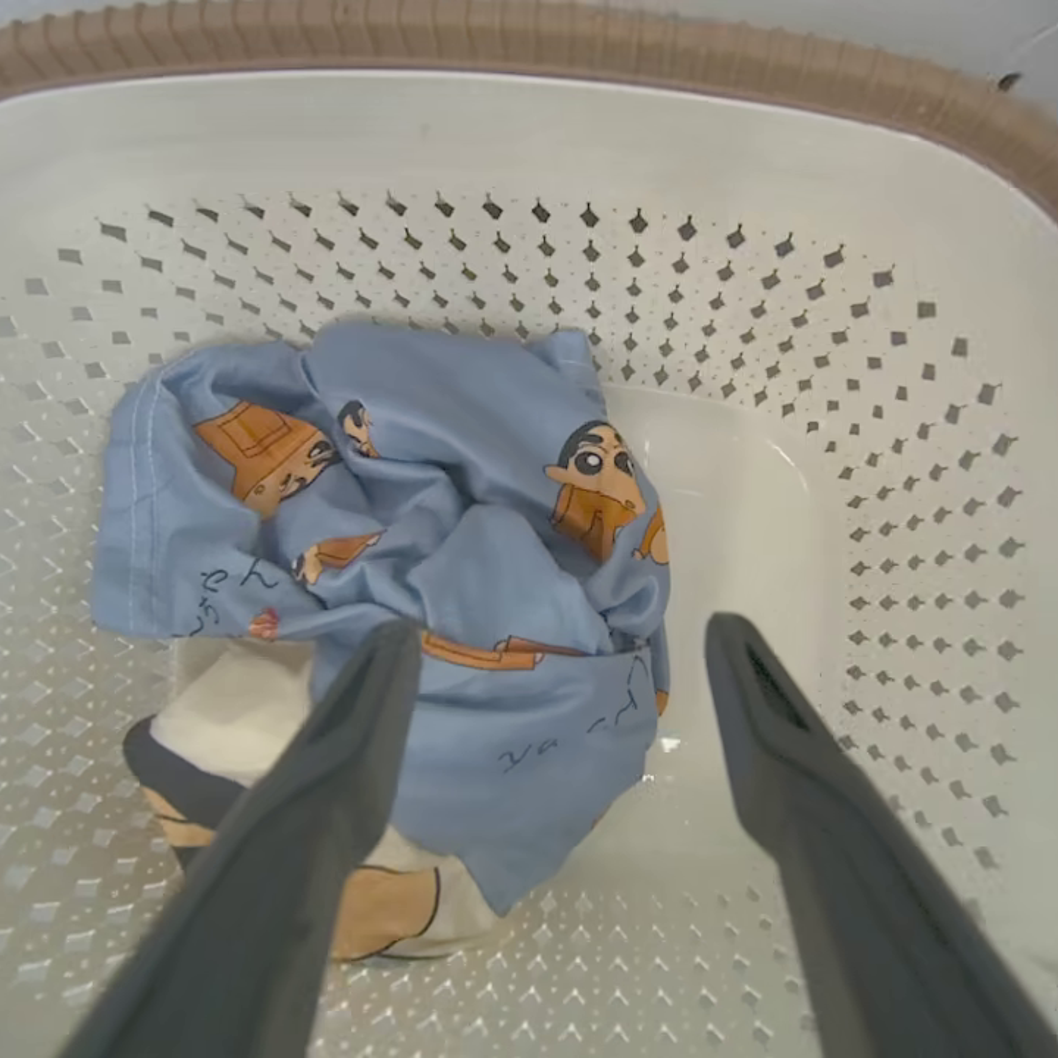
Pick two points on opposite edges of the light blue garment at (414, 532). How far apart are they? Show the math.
True size ≈ 18.0 cm
Opposite edges: (178, 362), (657, 708)
Size in pixels = √((657 - 178)² + (708 - 362)²) = 591 px
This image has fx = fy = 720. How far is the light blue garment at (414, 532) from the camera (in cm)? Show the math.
Depth = focal length · true size / size in pixels = 720 · 18.0 / 591 = 21.9 cm
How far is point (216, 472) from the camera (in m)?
0.224
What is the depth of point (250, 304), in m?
0.208
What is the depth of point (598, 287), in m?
0.203
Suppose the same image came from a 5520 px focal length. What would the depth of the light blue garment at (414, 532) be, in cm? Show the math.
Depth = focal length · true size / size in pixels = 5520 · 18.0 / 591 = 168.1 cm
